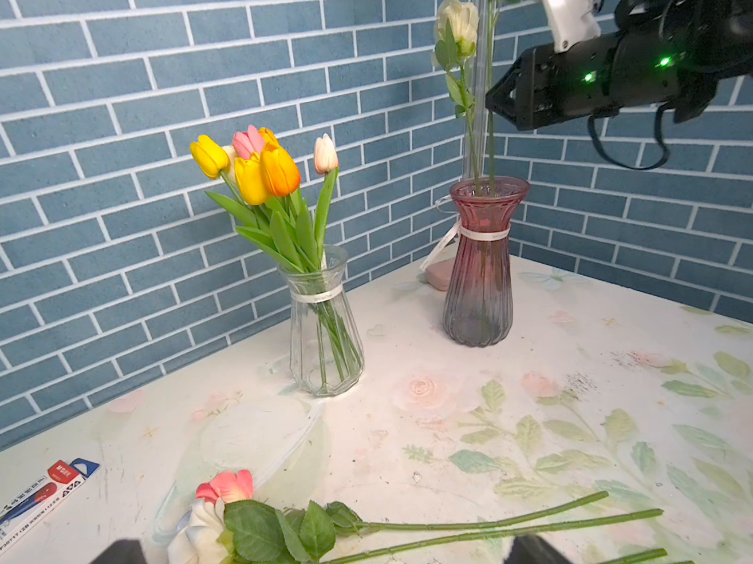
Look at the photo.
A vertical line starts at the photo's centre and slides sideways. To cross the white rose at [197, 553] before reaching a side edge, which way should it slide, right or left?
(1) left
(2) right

1

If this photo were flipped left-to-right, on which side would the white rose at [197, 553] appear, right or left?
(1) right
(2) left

1

